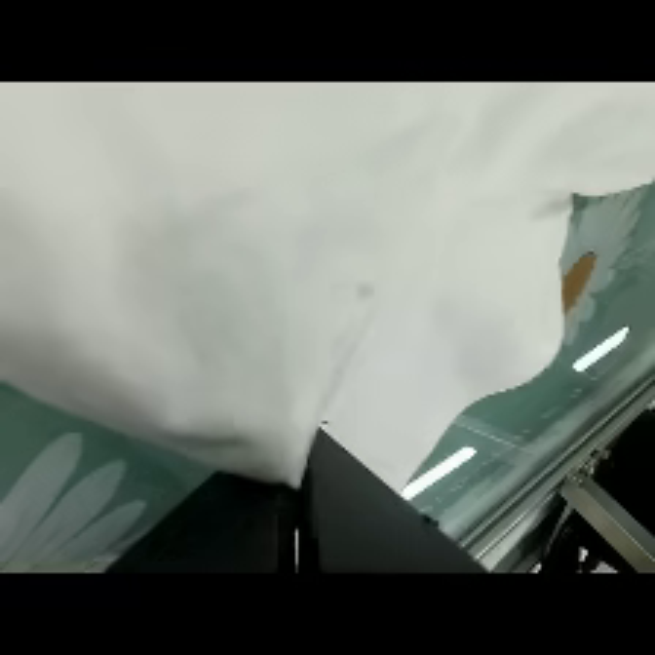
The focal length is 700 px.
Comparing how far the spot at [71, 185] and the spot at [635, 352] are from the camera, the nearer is the spot at [71, 185].
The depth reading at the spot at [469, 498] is sixteen inches.
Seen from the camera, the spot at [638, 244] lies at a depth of sixteen inches.
